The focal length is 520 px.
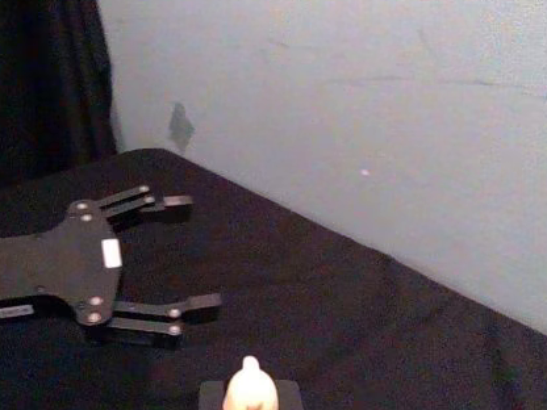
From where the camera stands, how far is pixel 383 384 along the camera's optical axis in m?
0.365

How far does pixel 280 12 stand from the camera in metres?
0.519

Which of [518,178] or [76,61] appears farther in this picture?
[76,61]

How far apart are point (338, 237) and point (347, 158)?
0.272ft

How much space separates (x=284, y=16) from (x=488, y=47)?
0.684ft

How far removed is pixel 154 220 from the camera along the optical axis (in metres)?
0.323

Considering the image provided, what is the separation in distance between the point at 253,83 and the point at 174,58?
0.537 feet

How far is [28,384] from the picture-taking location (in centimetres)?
36.7

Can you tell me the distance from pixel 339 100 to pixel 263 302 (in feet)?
0.664

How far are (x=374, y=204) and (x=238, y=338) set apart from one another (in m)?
0.192

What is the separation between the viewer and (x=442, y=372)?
1.224 feet

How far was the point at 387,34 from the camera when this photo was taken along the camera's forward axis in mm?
439

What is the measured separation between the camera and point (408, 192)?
0.475 m

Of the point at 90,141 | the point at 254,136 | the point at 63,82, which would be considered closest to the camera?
the point at 254,136

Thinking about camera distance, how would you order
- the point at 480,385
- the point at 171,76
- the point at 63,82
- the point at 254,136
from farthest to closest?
the point at 63,82, the point at 171,76, the point at 254,136, the point at 480,385

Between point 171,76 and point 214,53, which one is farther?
point 171,76

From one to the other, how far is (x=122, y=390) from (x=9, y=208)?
385 millimetres

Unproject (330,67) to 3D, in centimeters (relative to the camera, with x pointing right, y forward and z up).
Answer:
(5.2, 49.5, 12.7)

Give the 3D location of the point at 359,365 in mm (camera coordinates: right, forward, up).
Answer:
(63, 381, -119)

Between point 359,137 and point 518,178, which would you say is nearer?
point 518,178

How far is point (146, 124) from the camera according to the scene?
2.678 feet

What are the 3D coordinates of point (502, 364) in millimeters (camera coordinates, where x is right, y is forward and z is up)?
(163, 378, -114)

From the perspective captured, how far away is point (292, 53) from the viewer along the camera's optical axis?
0.525m
